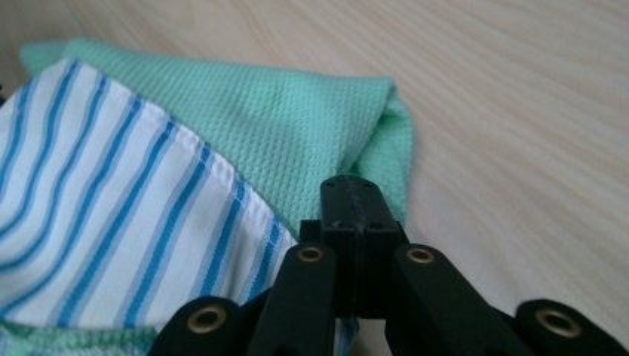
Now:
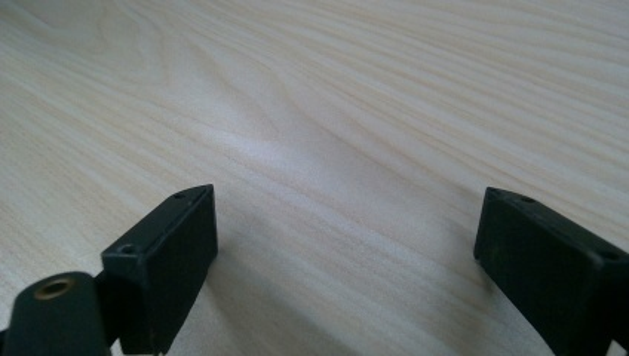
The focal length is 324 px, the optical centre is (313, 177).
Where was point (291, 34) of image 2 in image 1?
[515, 180]
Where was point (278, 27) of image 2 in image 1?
[498, 164]
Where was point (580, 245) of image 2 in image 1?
on the gripper
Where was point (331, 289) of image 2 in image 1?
out of view
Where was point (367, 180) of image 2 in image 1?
out of view
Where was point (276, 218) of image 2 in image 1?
out of view
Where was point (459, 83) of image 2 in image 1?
out of view
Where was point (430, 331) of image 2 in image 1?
out of view
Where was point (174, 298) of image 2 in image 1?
on the gripper
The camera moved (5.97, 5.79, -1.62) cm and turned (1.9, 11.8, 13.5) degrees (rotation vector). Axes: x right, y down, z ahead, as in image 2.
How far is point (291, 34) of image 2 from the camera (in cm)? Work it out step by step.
Same point in image 1: (515, 180)
Lens distortion: small
With the camera's turn undone = (515, 180) rotated by (-1.9, -11.8, -13.5) degrees = (429, 155)
Disparity in x = 429 - 291 = 138 px
Pixels from centre = 429 - 313 = 116 px
Depth = (focal length * move right - pixels from centre * move ahead) / disparity = (324 * 5.97 - 116 * (-1.62)) / 138 = (1934.28 - (-187.92)) / 138 = 2122.2 / 138 = 15.4 cm
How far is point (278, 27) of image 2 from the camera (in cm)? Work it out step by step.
Same point in image 1: (498, 164)
Lens distortion: small
With the camera's turn undone = (498, 164) rotated by (-1.9, -11.8, -13.5) degrees = (412, 144)
Disparity in x = 412 - 278 = 134 px
Pixels from centre = 412 - 313 = 99 px
Depth = (focal length * move right - pixels from centre * move ahead) / disparity = (324 * 5.97 - 99 * (-1.62)) / 134 = (1934.28 - (-160.38)) / 134 = 2094.66 / 134 = 15.6 cm
